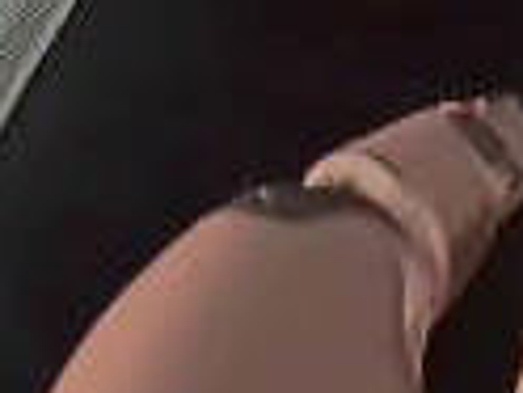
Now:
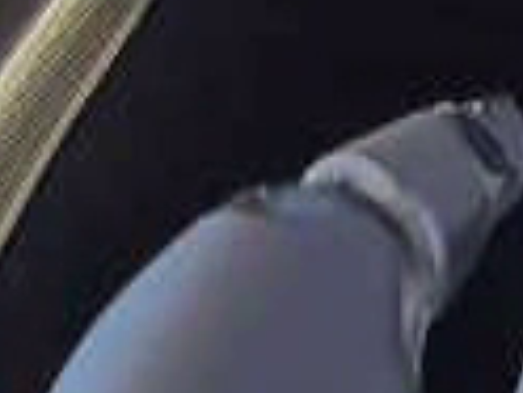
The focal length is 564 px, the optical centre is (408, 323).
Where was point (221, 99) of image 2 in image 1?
[175, 45]
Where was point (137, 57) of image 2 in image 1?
[90, 13]
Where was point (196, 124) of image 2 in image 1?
[150, 73]
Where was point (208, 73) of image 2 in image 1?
[162, 22]
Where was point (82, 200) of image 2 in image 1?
[37, 161]
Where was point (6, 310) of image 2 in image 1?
out of view
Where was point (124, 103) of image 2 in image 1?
[78, 60]
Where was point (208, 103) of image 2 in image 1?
[163, 51]
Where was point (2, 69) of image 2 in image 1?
out of view
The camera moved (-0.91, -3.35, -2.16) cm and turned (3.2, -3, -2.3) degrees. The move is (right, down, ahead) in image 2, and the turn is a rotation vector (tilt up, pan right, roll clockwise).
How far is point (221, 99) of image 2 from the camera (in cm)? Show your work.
In image 1: (175, 45)
Lens distortion: too large to triangulate
Estimated depth ≈ 109.2 cm
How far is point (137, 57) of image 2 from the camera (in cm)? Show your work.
In image 1: (90, 13)
Lens distortion: too large to triangulate
Estimated depth ≈ 132.3 cm
